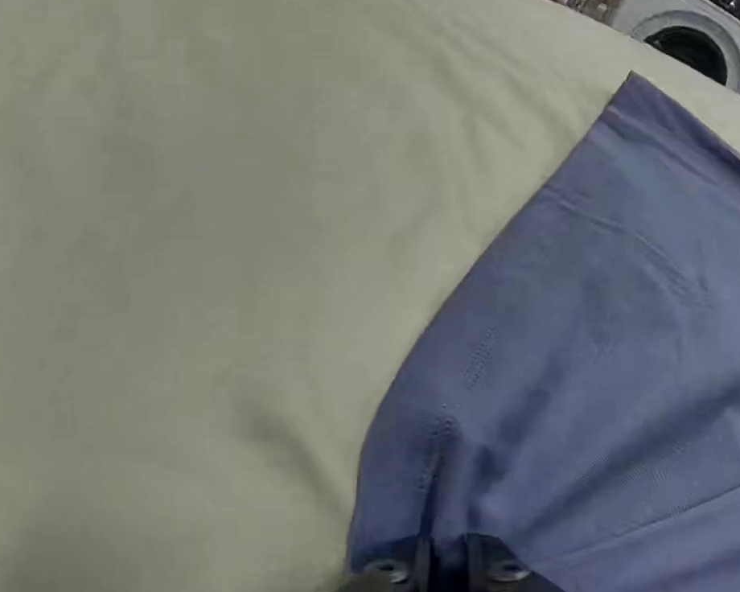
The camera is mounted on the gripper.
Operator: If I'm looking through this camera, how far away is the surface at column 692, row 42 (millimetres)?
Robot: That's 1123 mm.
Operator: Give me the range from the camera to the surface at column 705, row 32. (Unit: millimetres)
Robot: It's roughly 1069 mm from the lens.
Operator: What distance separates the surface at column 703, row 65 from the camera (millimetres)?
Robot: Around 1162 mm.
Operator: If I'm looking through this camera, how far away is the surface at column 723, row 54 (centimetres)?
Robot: It's 108.9 cm away.
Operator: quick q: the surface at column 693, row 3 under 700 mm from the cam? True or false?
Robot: False
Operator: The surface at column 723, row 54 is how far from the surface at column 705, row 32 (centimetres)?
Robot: Just about 10.2 cm.
